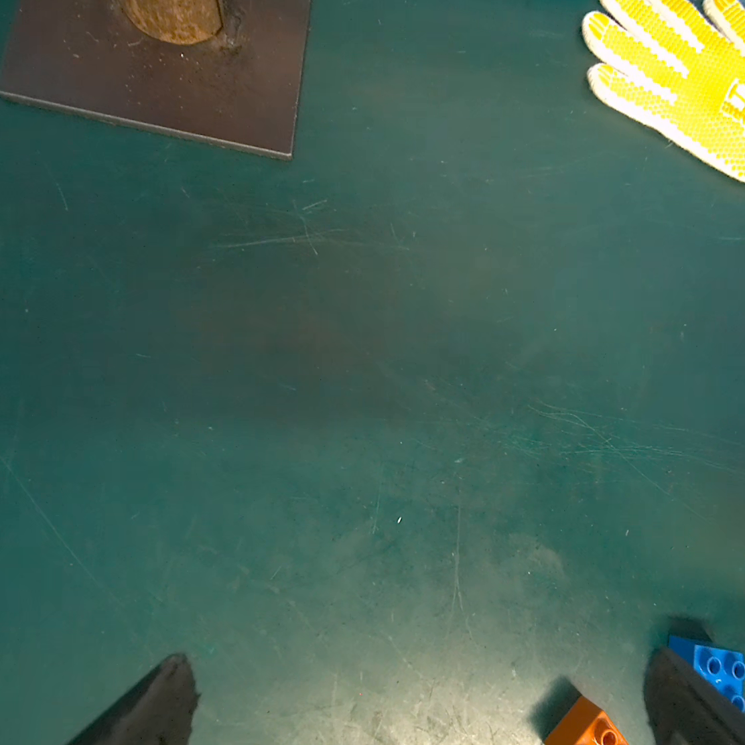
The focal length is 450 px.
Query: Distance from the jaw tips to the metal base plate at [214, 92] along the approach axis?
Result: Roughly 235 millimeters.
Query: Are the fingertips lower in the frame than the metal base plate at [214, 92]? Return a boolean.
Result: True.
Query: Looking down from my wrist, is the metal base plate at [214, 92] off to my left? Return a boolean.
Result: True
